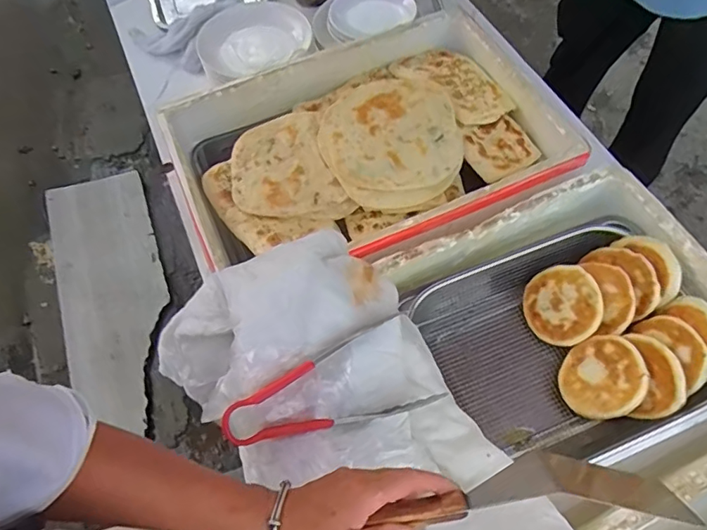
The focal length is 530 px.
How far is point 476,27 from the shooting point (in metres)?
0.943

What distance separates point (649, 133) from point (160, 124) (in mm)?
1131

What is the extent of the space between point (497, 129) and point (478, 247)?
0.244m

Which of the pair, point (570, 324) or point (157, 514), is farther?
point (570, 324)

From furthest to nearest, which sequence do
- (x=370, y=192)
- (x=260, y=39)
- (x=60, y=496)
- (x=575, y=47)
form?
(x=575, y=47) → (x=260, y=39) → (x=370, y=192) → (x=60, y=496)

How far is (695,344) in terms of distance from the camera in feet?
2.163

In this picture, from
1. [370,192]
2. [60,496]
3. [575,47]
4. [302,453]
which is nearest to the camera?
[60,496]

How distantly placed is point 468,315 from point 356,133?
0.336 m

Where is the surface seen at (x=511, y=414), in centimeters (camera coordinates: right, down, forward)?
(21.1, 19.9, 71.3)

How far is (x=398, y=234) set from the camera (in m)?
0.764

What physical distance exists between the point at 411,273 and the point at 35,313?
123.8 cm

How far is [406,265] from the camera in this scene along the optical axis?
73.0 cm

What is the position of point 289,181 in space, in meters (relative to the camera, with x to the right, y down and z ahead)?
(-0.100, -0.130, 0.830)

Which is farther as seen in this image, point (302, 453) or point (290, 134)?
point (290, 134)

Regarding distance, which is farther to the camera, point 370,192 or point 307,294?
point 370,192

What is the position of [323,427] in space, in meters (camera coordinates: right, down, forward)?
(-0.030, 0.164, 0.540)

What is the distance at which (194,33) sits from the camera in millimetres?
1086

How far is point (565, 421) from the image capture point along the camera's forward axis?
2.322ft

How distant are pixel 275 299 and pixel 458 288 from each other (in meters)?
0.297

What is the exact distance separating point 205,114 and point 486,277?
1.818 ft

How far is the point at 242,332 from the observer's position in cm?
56.3

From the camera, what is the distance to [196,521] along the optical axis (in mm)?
392

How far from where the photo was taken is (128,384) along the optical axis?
4.889 feet
